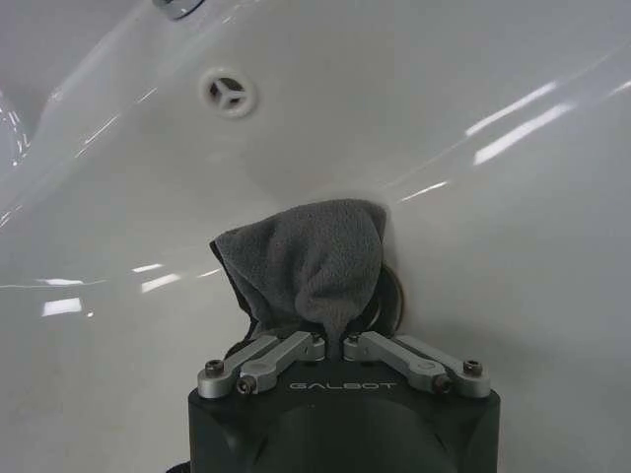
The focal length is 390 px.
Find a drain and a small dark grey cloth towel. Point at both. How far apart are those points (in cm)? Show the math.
Drain: pixel (229, 93), depth ≈ 19.6 cm
Small dark grey cloth towel: pixel (270, 263), depth ≈ 19.1 cm
Difference in the image plane ≈ 9.0 cm
Depth difference = 19.6 − 19.1 = 0.5 cm
Total distance = √(difference in the image plane² + depth difference²) = √(9.0² + 0.5²) = 9.0 cm
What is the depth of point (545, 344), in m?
0.158
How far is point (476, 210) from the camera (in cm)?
18.4
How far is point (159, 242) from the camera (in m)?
0.270
